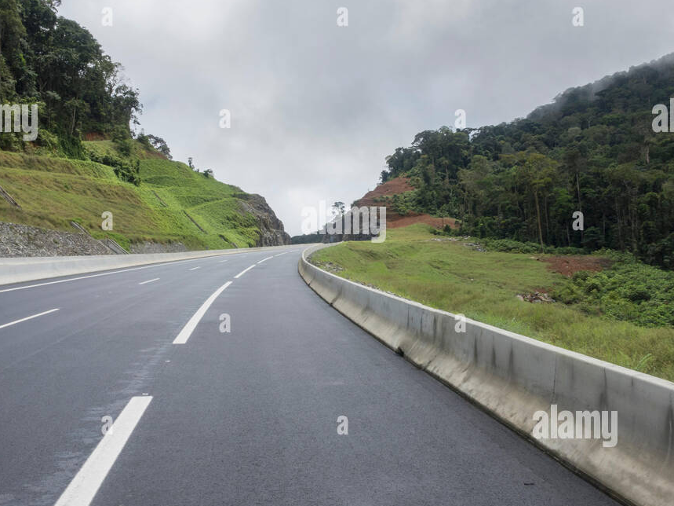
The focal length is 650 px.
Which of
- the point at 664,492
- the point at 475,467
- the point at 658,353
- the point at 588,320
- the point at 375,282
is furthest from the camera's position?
the point at 375,282

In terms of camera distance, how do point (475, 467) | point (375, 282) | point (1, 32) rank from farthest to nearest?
point (1, 32), point (375, 282), point (475, 467)

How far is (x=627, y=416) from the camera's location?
4.42 m

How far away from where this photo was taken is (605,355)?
705cm

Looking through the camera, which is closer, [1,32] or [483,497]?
[483,497]

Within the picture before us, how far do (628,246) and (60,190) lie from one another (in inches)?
2521

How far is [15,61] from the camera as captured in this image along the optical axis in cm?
7132

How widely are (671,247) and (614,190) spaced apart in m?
13.0

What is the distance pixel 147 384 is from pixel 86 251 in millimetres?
44691

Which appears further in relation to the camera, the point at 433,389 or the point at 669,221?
the point at 669,221

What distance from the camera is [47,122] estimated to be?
76506 mm

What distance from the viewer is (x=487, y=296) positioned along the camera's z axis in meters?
16.6

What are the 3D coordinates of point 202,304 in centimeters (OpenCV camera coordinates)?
(-358, 138, 1728)

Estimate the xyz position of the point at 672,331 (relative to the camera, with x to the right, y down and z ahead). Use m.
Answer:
(5.16, 1.20, 9.86)

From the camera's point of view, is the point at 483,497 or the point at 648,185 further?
the point at 648,185

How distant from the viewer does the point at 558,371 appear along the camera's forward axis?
544 centimetres

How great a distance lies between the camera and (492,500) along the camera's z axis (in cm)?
422

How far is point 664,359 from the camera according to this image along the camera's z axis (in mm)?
7069

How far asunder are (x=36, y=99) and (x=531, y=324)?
7488cm

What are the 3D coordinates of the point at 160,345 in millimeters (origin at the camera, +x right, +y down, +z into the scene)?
(-2873, 1506, 10542)

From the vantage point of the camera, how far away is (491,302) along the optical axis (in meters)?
14.9

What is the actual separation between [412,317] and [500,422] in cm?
409

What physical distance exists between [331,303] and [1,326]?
8.49m
